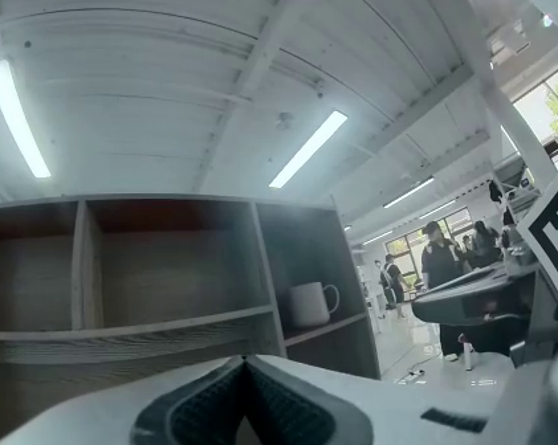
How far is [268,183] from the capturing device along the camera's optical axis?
10.471 ft

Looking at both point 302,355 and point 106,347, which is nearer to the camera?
point 106,347

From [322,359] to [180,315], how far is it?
0.40m

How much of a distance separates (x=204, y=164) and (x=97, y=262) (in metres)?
2.33

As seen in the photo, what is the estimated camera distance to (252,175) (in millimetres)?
2921

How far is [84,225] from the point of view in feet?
0.73

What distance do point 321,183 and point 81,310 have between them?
3605 millimetres

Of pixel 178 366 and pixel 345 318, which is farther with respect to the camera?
pixel 345 318

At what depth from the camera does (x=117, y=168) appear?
1.99 m

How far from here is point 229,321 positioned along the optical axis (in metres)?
0.29

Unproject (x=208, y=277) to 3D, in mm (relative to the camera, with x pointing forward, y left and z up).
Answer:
(420, 157, -123)

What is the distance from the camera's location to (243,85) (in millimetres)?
1586

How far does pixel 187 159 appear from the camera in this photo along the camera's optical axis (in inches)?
91.18

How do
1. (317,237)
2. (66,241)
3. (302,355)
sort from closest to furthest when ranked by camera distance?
(66,241) → (302,355) → (317,237)

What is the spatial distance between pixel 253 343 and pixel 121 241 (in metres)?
0.37

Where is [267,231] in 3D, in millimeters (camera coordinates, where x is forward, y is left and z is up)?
(531, 31, -22)

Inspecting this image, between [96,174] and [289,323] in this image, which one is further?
[96,174]

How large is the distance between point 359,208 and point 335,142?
6.829 ft

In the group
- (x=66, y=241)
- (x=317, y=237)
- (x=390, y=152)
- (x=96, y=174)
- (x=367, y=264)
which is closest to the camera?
(x=66, y=241)

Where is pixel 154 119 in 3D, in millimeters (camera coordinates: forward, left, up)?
(1700, 1180, 1084)

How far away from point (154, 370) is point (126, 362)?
2.27 inches

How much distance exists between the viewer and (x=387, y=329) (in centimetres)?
318.6

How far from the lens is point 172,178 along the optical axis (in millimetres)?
2503
